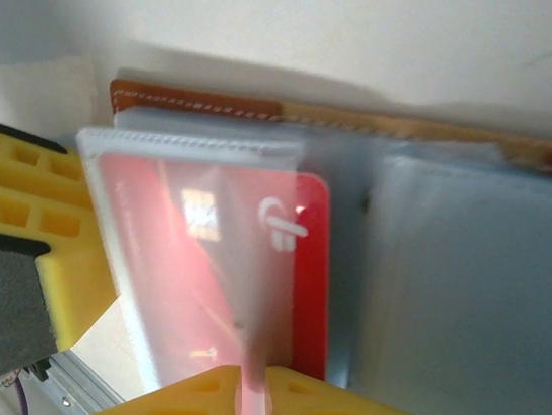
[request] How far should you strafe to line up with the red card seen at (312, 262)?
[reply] right: 0.4 in
